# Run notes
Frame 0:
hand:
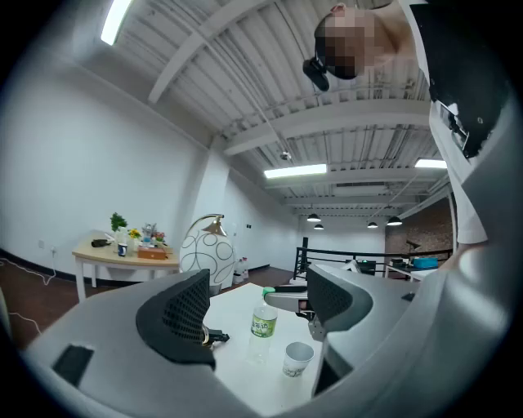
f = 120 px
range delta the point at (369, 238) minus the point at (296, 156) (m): 1.48
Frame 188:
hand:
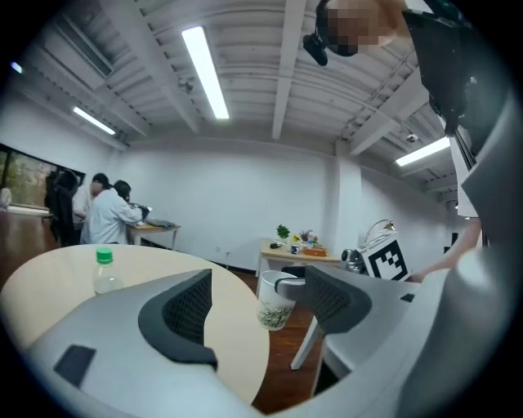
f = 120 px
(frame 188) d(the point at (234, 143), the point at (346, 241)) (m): 2.99
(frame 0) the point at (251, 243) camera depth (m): 3.82
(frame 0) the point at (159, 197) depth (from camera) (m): 1.63
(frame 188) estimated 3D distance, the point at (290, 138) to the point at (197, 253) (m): 3.07
